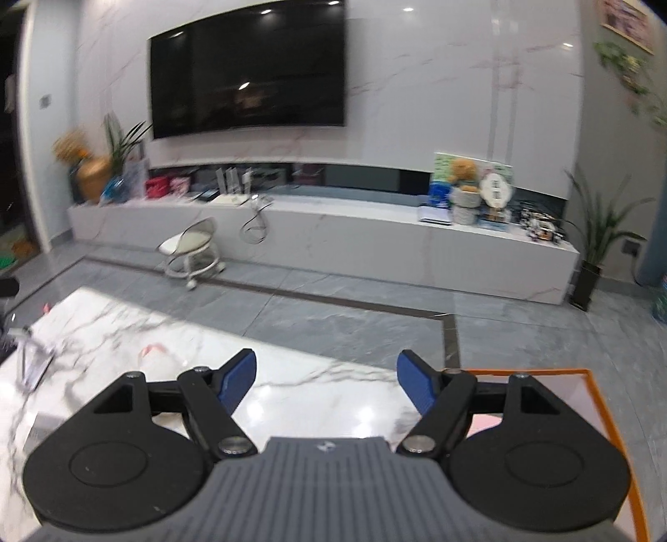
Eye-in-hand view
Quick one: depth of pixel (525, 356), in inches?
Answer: Around 39.5 in.
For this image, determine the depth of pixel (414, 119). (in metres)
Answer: Maybe 1.307 m.
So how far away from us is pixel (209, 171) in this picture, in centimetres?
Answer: I'd estimate 171.7 cm.
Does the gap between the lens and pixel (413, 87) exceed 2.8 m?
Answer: nope
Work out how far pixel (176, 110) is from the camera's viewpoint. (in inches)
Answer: That's 57.1 in.
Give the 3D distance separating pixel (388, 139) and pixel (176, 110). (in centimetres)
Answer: Close to 120.0 cm.
